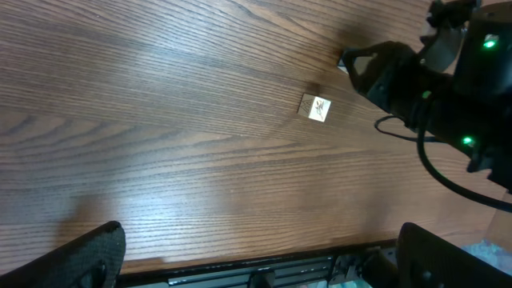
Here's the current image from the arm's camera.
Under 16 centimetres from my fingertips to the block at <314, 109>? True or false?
False

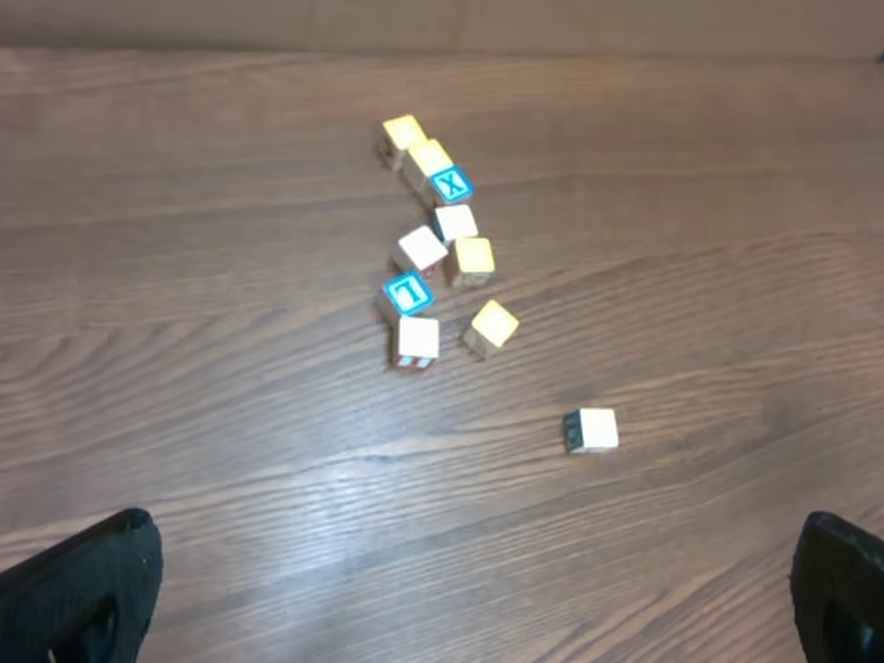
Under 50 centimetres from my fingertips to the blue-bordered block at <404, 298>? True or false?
True

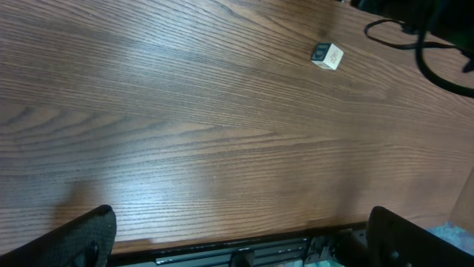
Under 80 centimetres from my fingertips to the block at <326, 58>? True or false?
True

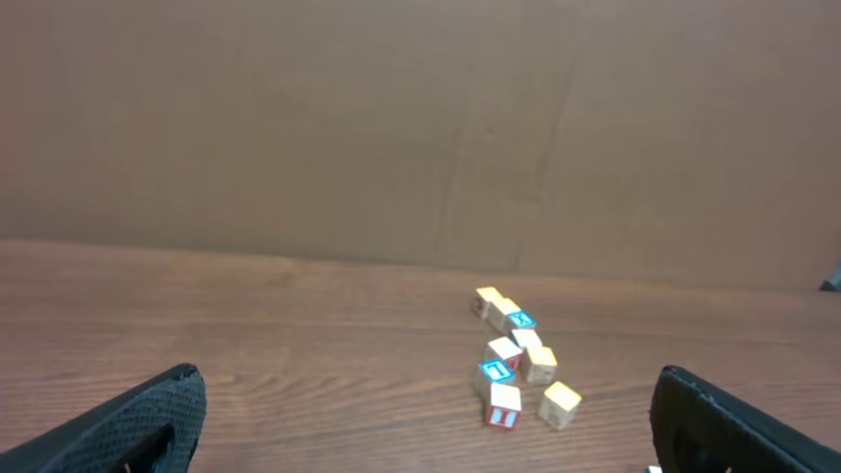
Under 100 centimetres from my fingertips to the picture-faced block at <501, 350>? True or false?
True

